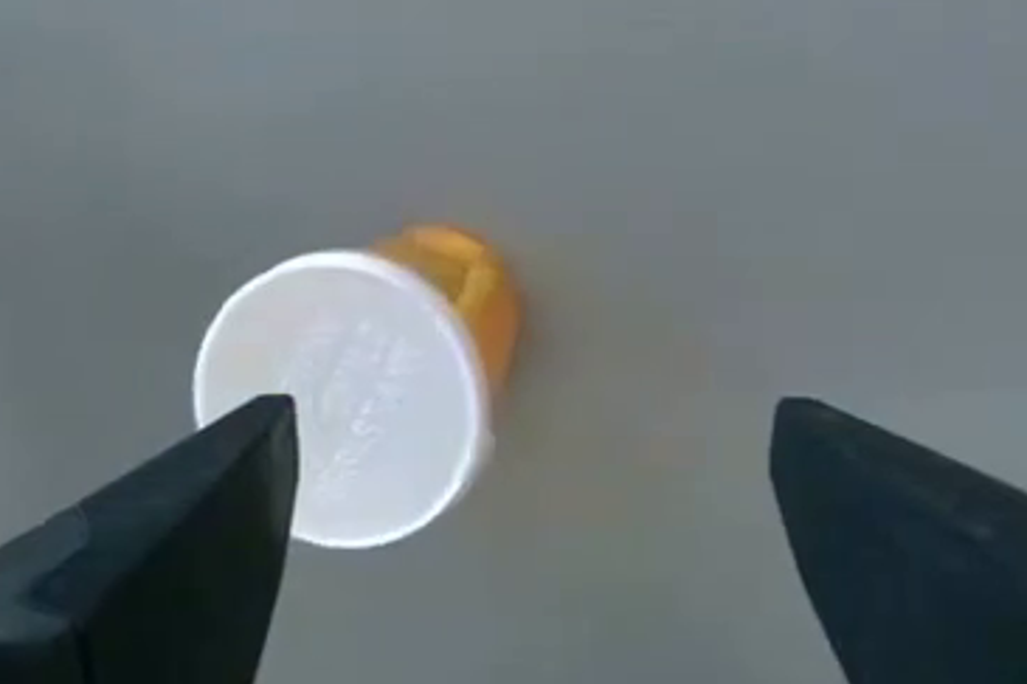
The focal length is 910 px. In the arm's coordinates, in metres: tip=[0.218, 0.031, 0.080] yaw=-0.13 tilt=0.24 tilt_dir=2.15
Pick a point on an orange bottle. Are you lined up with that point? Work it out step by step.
Orange bottle: pixel (364, 387)
Where the gripper would land: (567, 298)
Error right in the picture ≈ -0.028 m
Error up in the picture ≈ -0.003 m
Picture right, in the arm's axes = (cos(yaw), sin(yaw)) = (cos(-0.13), sin(-0.13)) = (0.992, -0.130)
Picture up, in the arm's axes = (-sin(yaw), cos(yaw)) = (0.130, 0.992)
Move = error right · picture right + error up · picture up = -0.028 · (0.992, -0.130) + (-0.003) · (0.130, 0.992) = (-0.028, 0.001) m
Target = tip + move = (0.218, 0.031) + (-0.028, 0.001) = (0.190, 0.032) m
Distance to move = √((-0.028)² + 0.001²) = 0.028 m
Lined up (within 0.02 m)? 0.028 ≥ 0.02, so no
